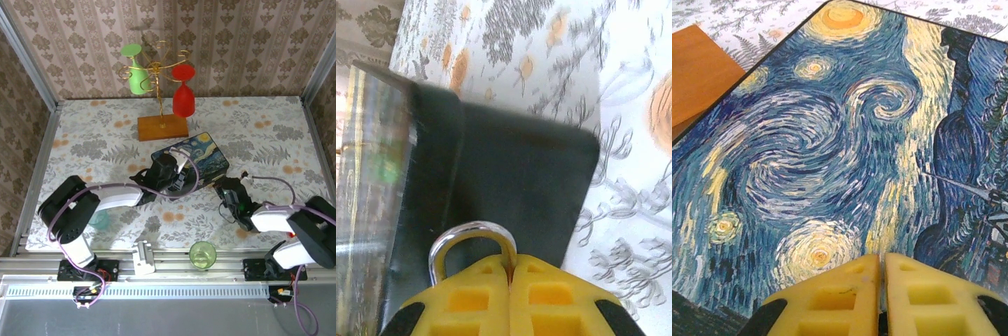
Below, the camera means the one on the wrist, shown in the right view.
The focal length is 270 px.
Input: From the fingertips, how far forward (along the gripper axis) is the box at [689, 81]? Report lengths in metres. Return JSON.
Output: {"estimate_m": 0.180}
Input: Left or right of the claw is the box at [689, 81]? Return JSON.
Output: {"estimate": "left"}
